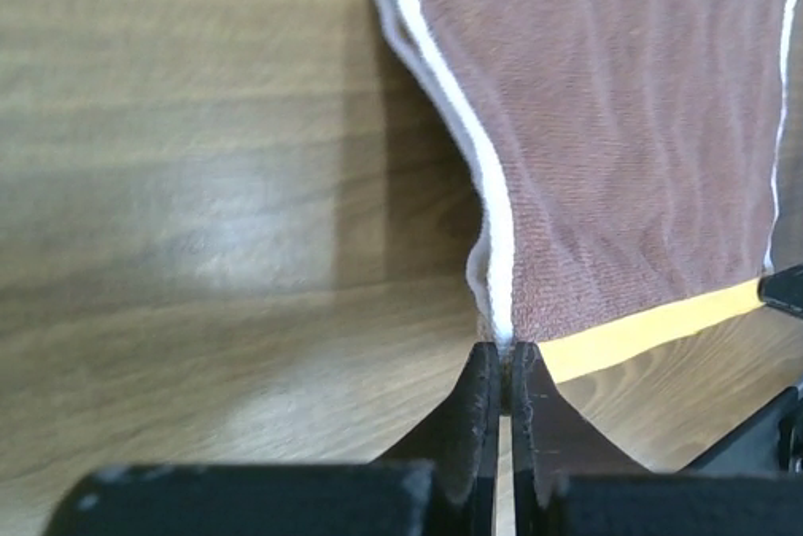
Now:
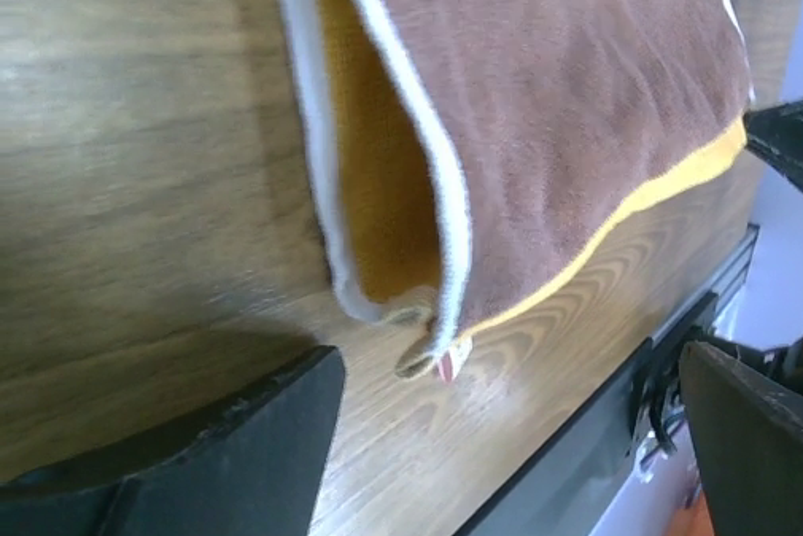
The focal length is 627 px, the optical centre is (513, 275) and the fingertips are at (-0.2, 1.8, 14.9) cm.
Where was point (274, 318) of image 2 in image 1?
[420, 288]
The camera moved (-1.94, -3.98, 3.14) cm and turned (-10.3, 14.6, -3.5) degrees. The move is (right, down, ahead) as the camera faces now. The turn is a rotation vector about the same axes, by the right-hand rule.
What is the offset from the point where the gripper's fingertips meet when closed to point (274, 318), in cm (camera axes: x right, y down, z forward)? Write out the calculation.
In image 1: (420, 288)
Lens distortion: small
Corrected for the turn = (420, 288) rotated by (10.3, -14.6, 3.5) degrees = (246, 159)
Disparity in y = 159 - 318 = -159 px
Pixels from centre = 159 - 275 = -116 px
Depth = (focal length × move down - pixels from centre × move ahead) / disparity = (627 × (-3.98) - (-116) × 3.14) / (-159) = (-2495.46 - (-364.24)) / (-159) = -2131.22 / (-159) = 13.4 cm
Right of the camera = (x - centre x) × depth / focal length = (274 - 513) × 13.4 / 627 = -5.1 cm
Down from the camera = (y - centre y) × depth / focal length = (318 - 275) × 13.4 / 627 = 0.9 cm
From the fingertips = (right, down, depth) - fingertips = (-5.1, 0.9, 13.4) - (-0.2, 1.8, 14.9) = (-4.9, -0.9, -1.5) cm
Between the fingers? maybe
